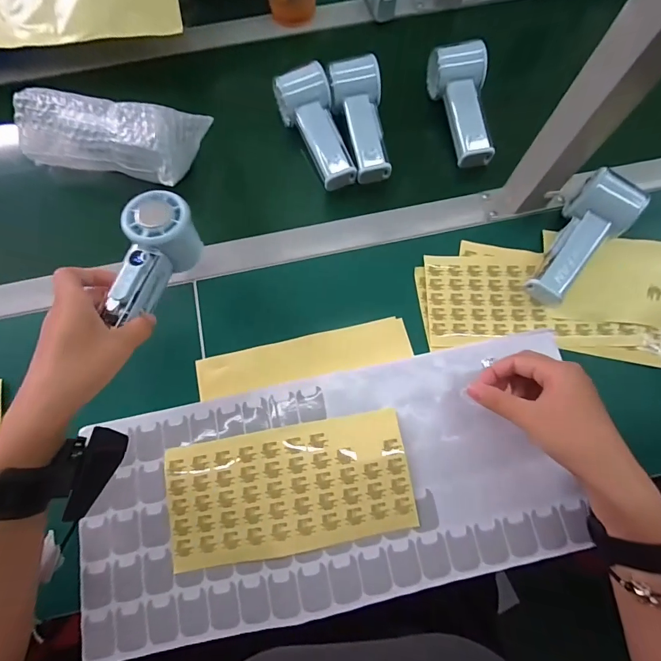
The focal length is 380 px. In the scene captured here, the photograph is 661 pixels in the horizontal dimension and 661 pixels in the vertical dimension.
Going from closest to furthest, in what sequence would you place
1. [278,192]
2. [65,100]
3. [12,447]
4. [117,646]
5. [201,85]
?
[12,447] < [117,646] < [65,100] < [201,85] < [278,192]

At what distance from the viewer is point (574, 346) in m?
0.406

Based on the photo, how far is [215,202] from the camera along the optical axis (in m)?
0.704

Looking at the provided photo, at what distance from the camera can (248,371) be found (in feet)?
1.290

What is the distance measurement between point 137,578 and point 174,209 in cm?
32.9

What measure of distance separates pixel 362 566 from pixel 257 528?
3.82 inches

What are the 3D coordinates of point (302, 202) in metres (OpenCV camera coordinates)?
(-0.056, -0.255, 0.752)

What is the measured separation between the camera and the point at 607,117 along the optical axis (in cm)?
31.4

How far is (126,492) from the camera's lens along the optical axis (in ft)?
1.142

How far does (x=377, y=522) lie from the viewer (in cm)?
33.3

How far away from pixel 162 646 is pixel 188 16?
2.440 feet

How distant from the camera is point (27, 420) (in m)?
0.257

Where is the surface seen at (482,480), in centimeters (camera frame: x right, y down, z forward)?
(14.0, 13.8, 34.7)

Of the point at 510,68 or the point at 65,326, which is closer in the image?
the point at 65,326

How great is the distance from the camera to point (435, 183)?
2.272 feet

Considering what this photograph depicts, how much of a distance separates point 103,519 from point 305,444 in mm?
195

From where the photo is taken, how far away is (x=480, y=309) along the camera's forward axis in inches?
16.11

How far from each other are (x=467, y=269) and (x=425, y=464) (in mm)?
215

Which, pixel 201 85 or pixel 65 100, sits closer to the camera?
pixel 65 100

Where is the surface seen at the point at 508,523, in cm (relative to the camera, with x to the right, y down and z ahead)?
(15.9, 17.3, 33.6)

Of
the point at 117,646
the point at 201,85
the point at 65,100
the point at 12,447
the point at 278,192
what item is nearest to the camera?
the point at 12,447

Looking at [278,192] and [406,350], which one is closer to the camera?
[406,350]

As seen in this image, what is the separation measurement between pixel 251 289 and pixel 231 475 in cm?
20.7
